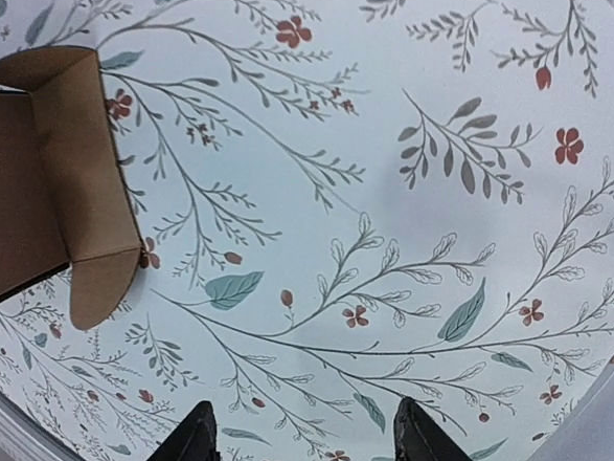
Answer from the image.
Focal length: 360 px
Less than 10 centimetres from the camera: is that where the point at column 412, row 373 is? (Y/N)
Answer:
N
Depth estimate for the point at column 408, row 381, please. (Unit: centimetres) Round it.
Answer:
Seen from the camera, the point at column 408, row 381 lies at a depth of 17 centimetres.
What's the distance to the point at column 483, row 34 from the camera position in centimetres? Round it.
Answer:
Seen from the camera, the point at column 483, row 34 lies at a depth of 12 centimetres.
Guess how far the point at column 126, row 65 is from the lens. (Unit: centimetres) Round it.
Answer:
The camera is separated from the point at column 126, row 65 by 15 centimetres.
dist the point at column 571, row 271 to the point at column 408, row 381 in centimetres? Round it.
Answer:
Between the point at column 571, row 271 and the point at column 408, row 381, the distance is 10 centimetres.
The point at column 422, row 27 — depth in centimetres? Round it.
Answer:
Along the camera's viewing axis, the point at column 422, row 27 is 12 centimetres out.
